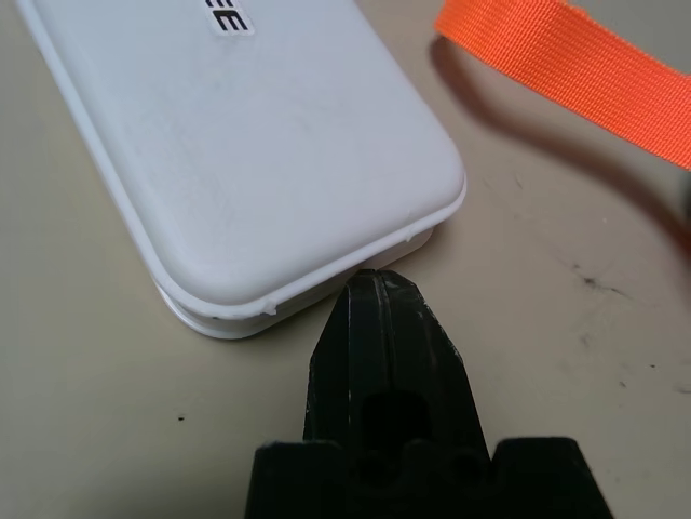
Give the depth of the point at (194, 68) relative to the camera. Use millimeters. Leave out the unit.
102
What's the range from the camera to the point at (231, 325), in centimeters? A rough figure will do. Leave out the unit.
10
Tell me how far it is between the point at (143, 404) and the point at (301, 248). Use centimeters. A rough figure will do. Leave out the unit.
5
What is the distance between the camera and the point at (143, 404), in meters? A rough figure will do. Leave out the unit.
0.10
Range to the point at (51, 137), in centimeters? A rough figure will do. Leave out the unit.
12
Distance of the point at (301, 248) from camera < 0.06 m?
No.
